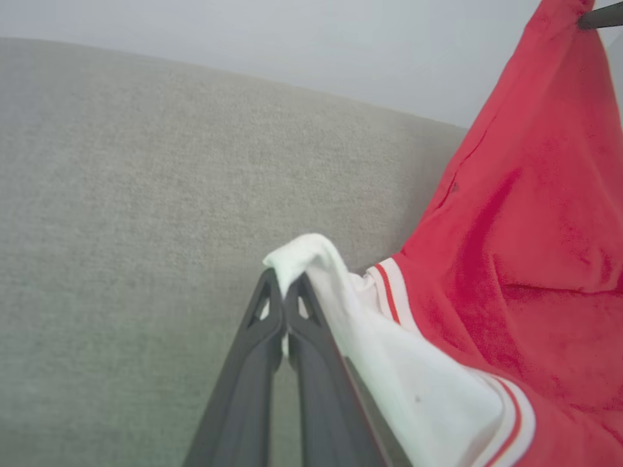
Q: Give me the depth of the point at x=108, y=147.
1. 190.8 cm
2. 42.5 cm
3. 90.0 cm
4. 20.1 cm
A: 4
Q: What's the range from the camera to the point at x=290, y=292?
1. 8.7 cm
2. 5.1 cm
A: 1
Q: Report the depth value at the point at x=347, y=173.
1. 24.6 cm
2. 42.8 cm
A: 1
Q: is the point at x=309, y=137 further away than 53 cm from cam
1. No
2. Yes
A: 1
